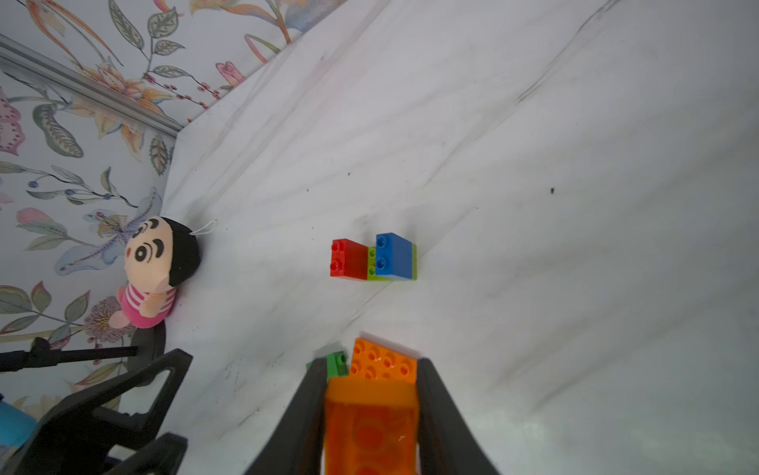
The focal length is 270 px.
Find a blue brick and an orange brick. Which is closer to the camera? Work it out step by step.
Blue brick: at (393, 264), depth ≈ 20.8 cm
Orange brick: at (375, 363), depth ≈ 23.6 cm
Depths: 20.8 < 23.6
Closer to the camera: blue brick
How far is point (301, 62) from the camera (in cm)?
43.9
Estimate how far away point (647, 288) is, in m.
0.16
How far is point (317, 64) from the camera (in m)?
0.41
